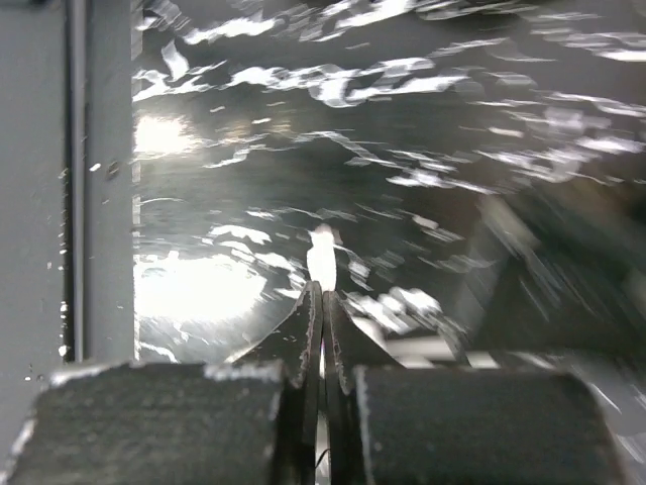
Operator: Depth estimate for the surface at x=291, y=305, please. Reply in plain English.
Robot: The distance from the camera to the surface at x=291, y=305 is 26.8 centimeters.
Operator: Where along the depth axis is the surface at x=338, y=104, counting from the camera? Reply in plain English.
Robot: Judging by eye, the surface at x=338, y=104 is 27.0 centimeters from the camera.
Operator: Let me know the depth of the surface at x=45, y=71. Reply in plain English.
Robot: In camera coordinates, the surface at x=45, y=71 has a depth of 24.7 centimeters.
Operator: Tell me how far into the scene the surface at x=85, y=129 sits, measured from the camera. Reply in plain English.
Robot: The surface at x=85, y=129 appears at a camera distance of 25.3 centimeters.
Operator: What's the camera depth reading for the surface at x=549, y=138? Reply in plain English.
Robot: Along the camera's viewing axis, the surface at x=549, y=138 is 28.8 centimeters out.
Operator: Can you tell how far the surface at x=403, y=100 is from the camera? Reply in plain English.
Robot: Relative to the camera, the surface at x=403, y=100 sits at a depth of 27.5 centimeters.
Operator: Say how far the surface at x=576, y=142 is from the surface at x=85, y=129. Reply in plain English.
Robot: The surface at x=85, y=129 lies at a distance from the surface at x=576, y=142 of about 34.4 centimeters.
